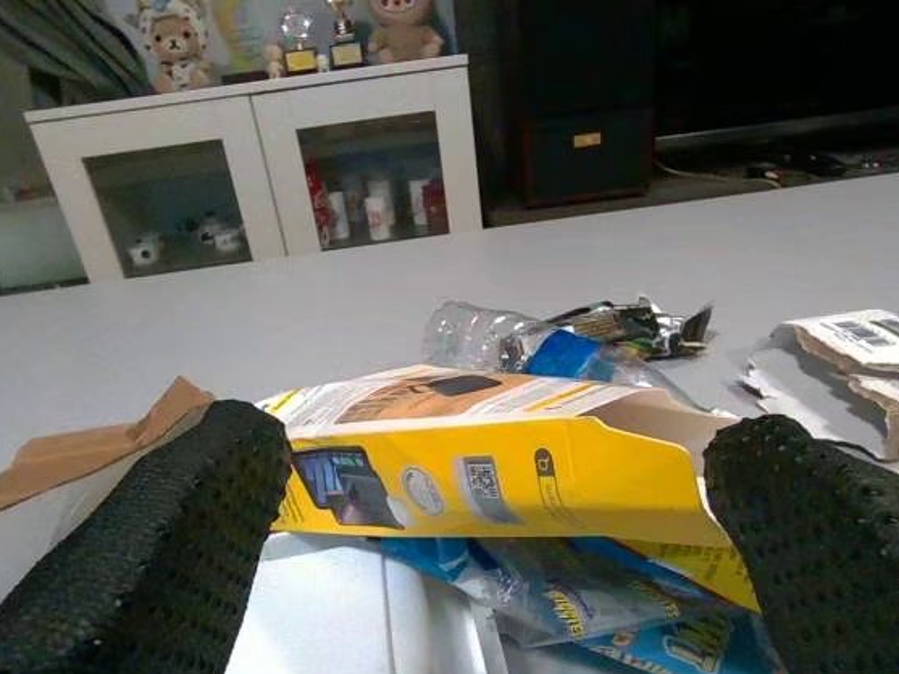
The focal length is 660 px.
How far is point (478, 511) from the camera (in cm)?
14.8
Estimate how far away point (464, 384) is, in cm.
17.9
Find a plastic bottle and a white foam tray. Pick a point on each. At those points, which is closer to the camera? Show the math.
Plastic bottle: pixel (467, 337), depth ≈ 31.4 cm
White foam tray: pixel (367, 669), depth ≈ 16.4 cm
Compare the depths: 16.4 < 31.4
Answer: white foam tray
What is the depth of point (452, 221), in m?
1.165
